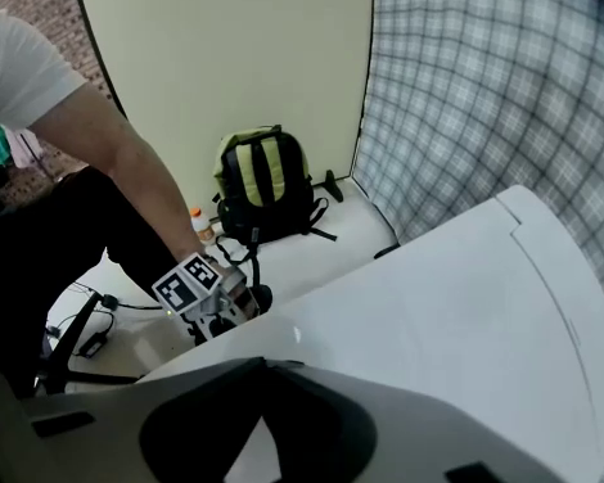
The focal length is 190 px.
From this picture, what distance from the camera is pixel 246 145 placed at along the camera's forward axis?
479mm

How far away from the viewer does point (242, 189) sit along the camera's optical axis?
0.533 m

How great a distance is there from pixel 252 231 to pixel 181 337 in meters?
0.423

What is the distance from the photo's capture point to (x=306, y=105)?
638 mm

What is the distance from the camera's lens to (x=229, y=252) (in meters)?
0.655

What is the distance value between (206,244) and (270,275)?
0.277 meters

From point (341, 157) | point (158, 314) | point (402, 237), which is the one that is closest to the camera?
point (158, 314)

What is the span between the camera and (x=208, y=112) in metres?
0.500

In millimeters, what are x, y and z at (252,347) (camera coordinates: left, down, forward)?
(29, 65, 106)

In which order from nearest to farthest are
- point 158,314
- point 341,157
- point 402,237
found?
point 158,314, point 402,237, point 341,157

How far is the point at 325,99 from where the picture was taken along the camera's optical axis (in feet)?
2.136

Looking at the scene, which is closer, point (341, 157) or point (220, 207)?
point (220, 207)

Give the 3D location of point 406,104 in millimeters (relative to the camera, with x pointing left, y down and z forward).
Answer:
(-344, -431, 538)

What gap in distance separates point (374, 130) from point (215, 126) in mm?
588

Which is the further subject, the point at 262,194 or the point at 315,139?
the point at 315,139

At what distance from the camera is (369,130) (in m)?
0.750

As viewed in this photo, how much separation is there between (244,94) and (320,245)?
0.566 m

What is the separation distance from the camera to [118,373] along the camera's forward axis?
379 mm

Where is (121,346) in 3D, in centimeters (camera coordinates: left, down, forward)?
(61.9, 36.2, 43.5)

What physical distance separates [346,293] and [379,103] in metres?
0.796

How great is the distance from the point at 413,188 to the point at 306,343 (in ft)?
2.174

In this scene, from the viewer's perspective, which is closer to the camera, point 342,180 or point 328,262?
point 328,262

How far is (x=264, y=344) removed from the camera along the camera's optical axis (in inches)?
4.21
